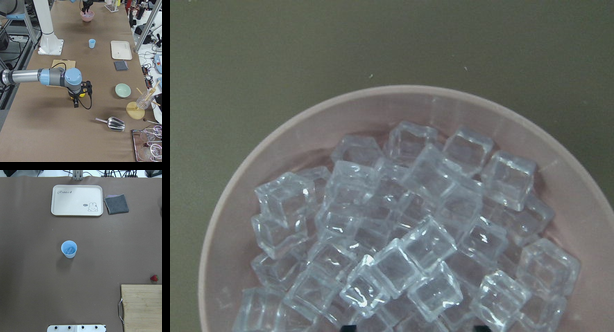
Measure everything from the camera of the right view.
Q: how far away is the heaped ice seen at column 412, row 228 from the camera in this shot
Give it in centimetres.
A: Maybe 19.0 centimetres.
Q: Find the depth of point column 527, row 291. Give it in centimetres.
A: It's about 17.9 centimetres away.
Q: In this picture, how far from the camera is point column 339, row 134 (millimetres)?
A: Roughly 189 millimetres from the viewpoint.
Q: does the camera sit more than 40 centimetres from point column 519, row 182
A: no
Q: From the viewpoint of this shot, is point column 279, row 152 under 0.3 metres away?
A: yes
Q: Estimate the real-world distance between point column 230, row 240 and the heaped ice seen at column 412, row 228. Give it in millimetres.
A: Looks like 99 millimetres.
